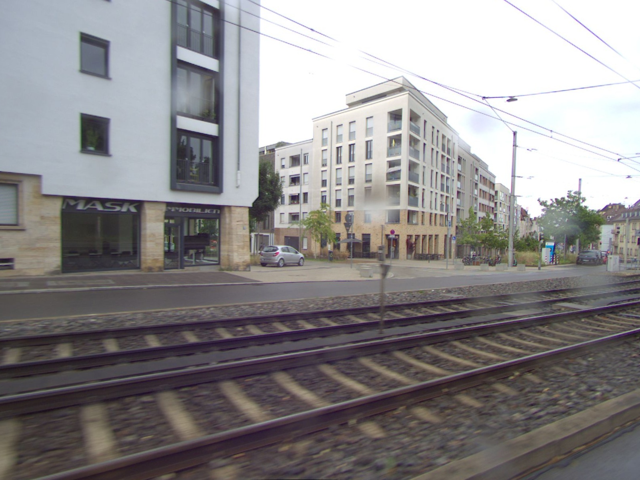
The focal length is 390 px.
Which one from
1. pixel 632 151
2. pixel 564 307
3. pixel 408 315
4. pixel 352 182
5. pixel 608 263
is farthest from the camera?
pixel 352 182

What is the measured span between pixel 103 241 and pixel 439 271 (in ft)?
66.5

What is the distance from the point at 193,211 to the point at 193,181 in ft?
5.12

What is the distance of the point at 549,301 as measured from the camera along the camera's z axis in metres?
11.1

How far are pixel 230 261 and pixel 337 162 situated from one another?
3672 cm

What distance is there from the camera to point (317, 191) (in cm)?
5800

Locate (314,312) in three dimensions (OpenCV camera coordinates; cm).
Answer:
(-14, 158, 900)

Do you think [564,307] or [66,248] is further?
[66,248]

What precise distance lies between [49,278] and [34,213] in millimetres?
2754

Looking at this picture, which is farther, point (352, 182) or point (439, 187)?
point (439, 187)

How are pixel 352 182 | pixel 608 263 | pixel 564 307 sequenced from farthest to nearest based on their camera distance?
pixel 352 182 → pixel 608 263 → pixel 564 307

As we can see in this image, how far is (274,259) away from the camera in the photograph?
27.0 metres

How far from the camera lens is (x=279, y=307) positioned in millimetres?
9701

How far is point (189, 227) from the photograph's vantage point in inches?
956

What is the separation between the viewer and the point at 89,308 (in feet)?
28.8

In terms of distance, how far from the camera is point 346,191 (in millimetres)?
54133

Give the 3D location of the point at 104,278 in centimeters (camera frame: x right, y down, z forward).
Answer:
(-791, 136, 1404)

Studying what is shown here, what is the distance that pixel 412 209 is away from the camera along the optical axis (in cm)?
5160

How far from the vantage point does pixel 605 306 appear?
10.3 m

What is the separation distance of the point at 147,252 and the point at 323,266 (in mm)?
11145

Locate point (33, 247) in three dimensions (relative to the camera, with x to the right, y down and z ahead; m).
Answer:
(-10.94, 0.25, 14.49)

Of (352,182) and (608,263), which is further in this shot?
(352,182)

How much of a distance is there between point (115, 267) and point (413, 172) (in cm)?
4025
